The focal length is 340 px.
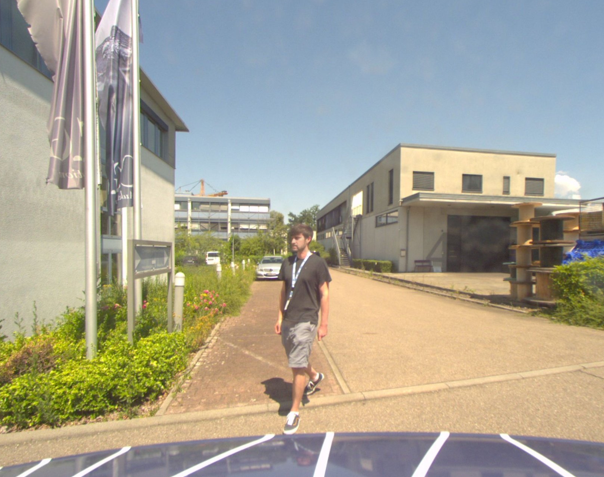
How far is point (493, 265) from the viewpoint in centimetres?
2455

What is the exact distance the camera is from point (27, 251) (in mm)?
9148

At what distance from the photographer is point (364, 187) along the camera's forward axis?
3335 centimetres

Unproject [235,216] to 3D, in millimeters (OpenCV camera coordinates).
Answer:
(-10179, -3340, 55485)

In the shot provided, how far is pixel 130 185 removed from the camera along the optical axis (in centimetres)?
556

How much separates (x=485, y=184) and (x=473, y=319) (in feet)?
64.4

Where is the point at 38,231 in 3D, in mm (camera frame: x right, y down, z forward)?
(-6775, -140, 9542)

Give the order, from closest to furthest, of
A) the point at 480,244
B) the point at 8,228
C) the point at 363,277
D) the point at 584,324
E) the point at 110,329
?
the point at 110,329 → the point at 584,324 → the point at 8,228 → the point at 363,277 → the point at 480,244

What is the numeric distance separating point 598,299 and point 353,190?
32025mm

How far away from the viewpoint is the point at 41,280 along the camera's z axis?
9.56m

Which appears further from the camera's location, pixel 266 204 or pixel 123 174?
pixel 266 204

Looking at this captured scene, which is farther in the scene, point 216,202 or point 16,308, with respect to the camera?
point 216,202

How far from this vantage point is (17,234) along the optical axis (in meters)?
8.86

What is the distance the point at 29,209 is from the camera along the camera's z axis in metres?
9.25

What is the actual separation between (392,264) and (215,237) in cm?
3050

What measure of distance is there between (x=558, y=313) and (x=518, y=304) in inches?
88.5

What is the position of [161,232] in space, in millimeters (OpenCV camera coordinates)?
(-6962, -249, 17993)

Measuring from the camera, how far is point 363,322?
311 inches

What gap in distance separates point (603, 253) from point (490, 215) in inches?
686

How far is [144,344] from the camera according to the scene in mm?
5037

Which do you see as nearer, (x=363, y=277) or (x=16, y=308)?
(x=16, y=308)

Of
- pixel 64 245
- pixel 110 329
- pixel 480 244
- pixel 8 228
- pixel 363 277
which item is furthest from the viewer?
pixel 480 244

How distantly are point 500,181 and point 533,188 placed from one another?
2.86m
